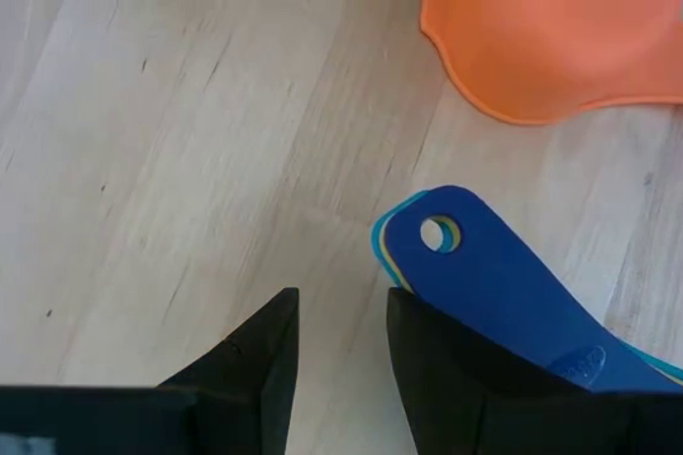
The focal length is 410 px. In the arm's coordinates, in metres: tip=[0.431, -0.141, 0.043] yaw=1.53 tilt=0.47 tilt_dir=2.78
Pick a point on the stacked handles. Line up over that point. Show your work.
Stacked handles: at (490, 297)
Going straight down, the gripper lands at: (314, 295)
Error right in the picture ~ 0.033 m
Error up in the picture ~ 0.002 m
Picture right, in the arm's axes = (cos(yaw), sin(yaw)) = (cos(1.53), sin(1.53)) = (0.041, 0.999)
Picture up, in the arm's axes = (-sin(yaw), cos(yaw)) = (-0.999, 0.041)
Move = error right * picture right + error up * picture up = 0.033 * (0.041, 0.999) + 0.002 * (-0.999, 0.041) = (-0.001, 0.033) m
New position = tip + move = (0.431, -0.141) + (-0.001, 0.033) = (0.430, -0.108) m
Length of the move = sqrt((-0.001)**2 + 0.033**2) = 0.033 m
Lined up before the move (within 0.02 m)? 0.033 >= 0.02, so no
